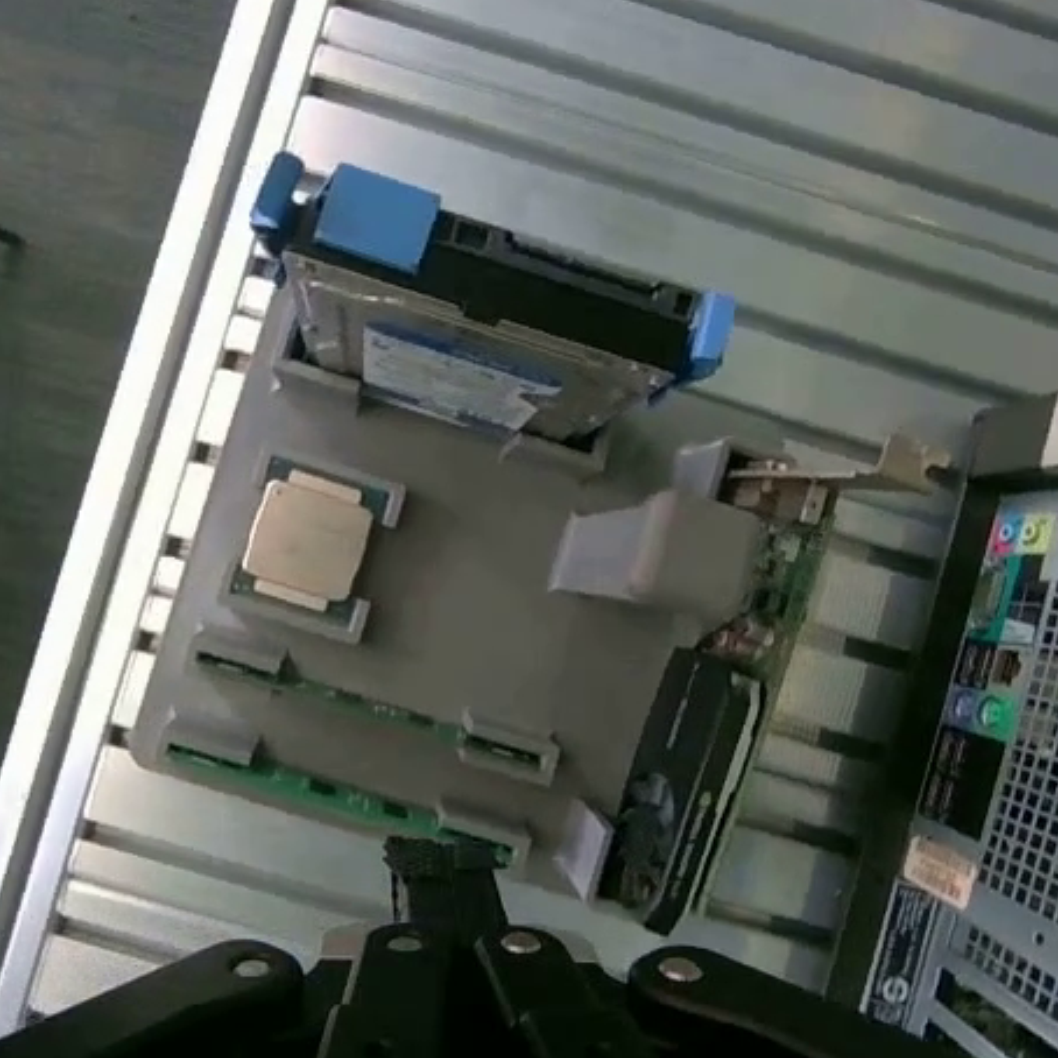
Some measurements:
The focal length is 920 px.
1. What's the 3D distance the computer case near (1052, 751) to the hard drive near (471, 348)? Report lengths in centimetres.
24 cm.
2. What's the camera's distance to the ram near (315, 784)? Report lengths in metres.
0.35 m.
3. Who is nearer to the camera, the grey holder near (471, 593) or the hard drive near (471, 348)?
The hard drive.
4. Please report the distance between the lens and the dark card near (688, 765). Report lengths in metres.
0.30 m.
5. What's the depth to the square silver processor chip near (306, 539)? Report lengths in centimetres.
35 cm.
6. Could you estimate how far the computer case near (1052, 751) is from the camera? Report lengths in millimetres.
304 mm.
